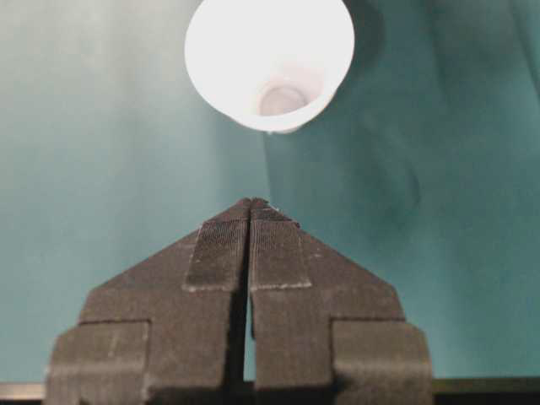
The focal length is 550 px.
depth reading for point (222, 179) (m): 0.323
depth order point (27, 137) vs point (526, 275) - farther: point (27, 137)
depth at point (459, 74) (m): 0.318
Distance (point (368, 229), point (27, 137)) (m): 0.220
